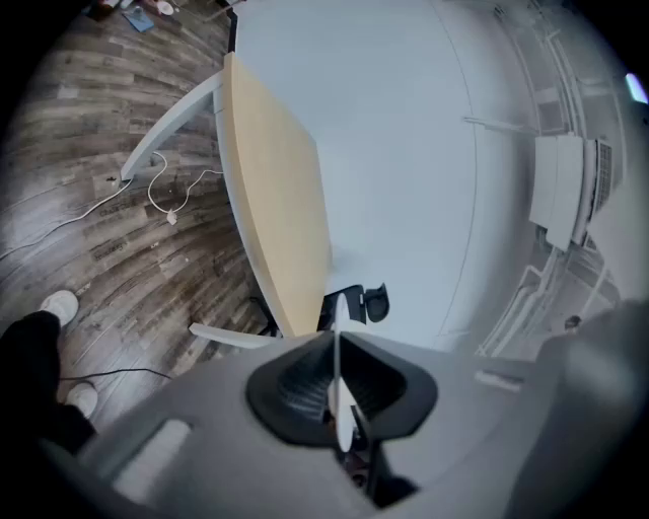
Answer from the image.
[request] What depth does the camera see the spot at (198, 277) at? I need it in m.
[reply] 0.814 m
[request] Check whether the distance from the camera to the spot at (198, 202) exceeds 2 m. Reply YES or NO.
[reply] NO
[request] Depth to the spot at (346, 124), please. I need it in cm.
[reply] 91.6 cm
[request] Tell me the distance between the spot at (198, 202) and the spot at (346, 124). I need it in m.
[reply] 1.191 m
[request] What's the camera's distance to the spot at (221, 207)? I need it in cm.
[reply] 102.7 cm
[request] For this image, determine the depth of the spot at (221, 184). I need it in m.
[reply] 1.006 m
